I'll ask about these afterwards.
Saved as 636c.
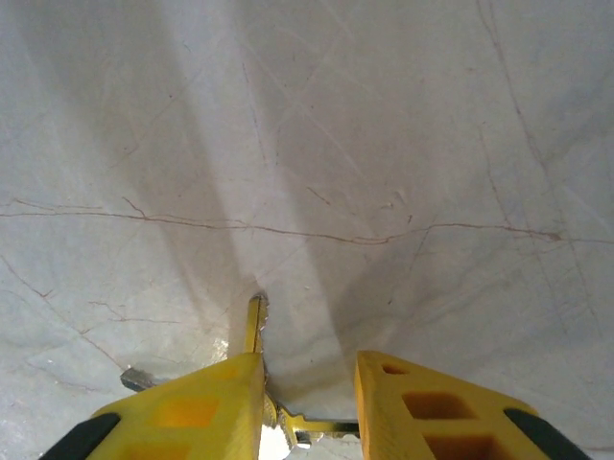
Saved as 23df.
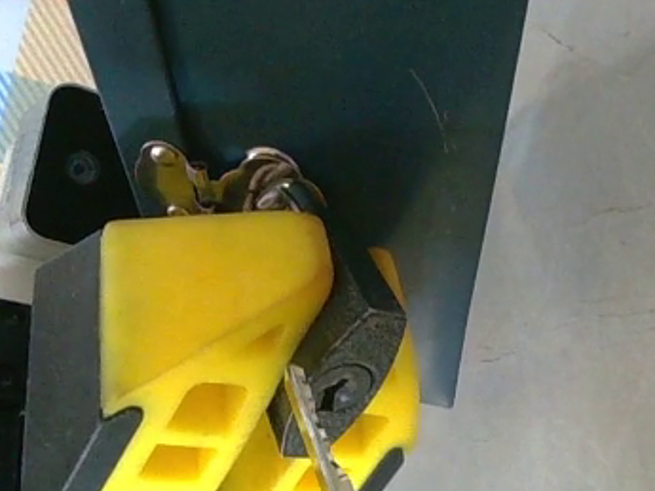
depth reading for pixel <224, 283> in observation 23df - 4.5 inches
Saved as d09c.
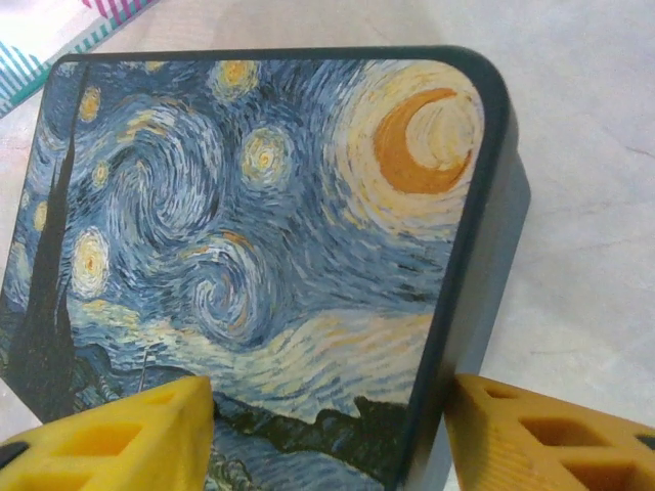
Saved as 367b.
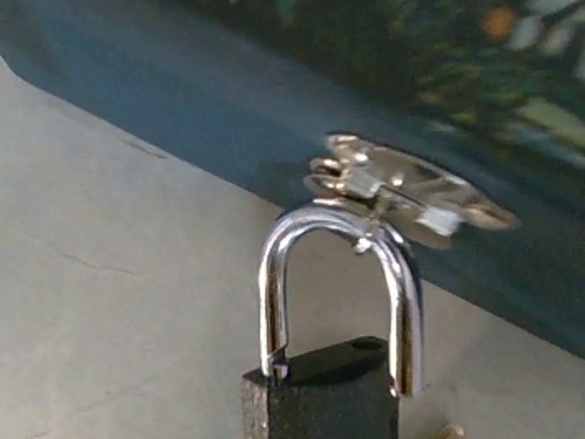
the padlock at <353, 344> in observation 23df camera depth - 4.4 inches
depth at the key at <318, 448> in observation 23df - 4.3 inches
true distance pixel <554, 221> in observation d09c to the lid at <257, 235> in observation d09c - 3.7 inches
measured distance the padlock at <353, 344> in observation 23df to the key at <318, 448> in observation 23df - 0.6 inches
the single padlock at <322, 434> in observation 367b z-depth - 4.3 inches
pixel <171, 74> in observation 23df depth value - 5.2 inches
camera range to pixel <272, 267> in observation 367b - 4.1 inches
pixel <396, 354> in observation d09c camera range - 2.7 inches
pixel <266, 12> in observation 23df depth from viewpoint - 4.7 inches
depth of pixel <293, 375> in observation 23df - 4.5 inches
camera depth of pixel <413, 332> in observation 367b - 3.8 inches
